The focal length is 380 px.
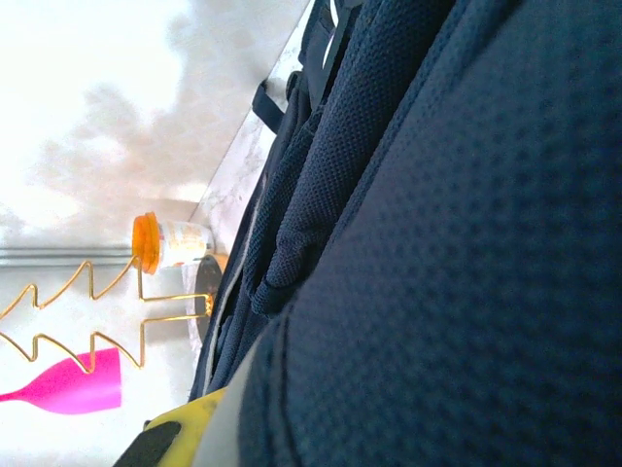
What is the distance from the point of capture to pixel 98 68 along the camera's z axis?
39.7 centimetres

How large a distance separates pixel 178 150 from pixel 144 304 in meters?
0.394

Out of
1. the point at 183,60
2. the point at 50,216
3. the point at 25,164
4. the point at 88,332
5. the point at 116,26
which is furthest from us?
the point at 88,332

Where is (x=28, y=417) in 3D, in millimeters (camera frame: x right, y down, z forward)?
(-465, 298, 625)

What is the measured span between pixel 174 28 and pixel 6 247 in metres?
0.550

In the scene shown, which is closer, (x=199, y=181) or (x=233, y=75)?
(x=233, y=75)

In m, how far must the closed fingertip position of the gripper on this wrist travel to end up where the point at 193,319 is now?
0.680

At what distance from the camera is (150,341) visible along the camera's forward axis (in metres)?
0.770

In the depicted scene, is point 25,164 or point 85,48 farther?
point 25,164

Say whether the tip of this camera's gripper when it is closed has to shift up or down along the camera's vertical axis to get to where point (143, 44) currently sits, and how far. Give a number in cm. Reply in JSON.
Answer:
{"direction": "up", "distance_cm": 23.2}

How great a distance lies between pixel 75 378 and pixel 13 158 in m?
0.294

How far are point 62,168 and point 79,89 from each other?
0.155m

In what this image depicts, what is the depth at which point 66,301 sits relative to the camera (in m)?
0.728

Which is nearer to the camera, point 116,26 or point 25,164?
point 116,26

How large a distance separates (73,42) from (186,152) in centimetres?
21.2

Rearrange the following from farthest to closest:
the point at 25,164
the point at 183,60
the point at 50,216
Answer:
the point at 50,216 > the point at 25,164 > the point at 183,60

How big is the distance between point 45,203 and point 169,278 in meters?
0.316

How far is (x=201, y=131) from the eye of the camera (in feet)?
1.741

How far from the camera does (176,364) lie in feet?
2.545

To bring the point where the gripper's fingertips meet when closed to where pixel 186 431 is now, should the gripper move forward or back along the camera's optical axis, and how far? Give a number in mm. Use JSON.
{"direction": "back", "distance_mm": 32}

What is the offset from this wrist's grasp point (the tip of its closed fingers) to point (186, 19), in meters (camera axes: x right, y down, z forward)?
(-0.124, -0.251, 0.283)

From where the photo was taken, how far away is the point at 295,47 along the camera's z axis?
413 millimetres

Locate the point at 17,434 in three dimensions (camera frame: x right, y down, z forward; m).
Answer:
(-0.470, 0.317, 0.609)

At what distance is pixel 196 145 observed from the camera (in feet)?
1.819

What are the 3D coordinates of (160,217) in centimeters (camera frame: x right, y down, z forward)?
(-28.2, -3.6, 71.6)

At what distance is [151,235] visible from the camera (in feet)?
1.871

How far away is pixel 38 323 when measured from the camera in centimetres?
68.8
